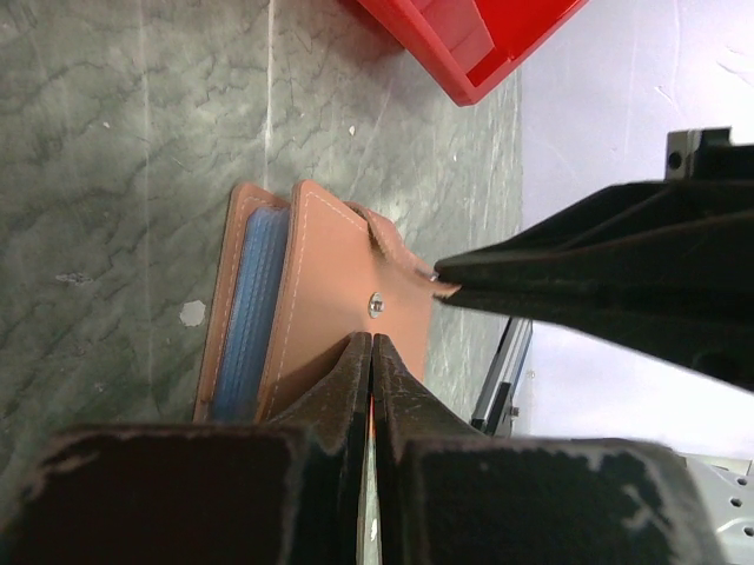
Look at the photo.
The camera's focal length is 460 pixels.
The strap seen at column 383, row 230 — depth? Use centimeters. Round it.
15

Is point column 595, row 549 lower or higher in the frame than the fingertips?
lower

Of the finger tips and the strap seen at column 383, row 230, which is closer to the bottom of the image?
the finger tips

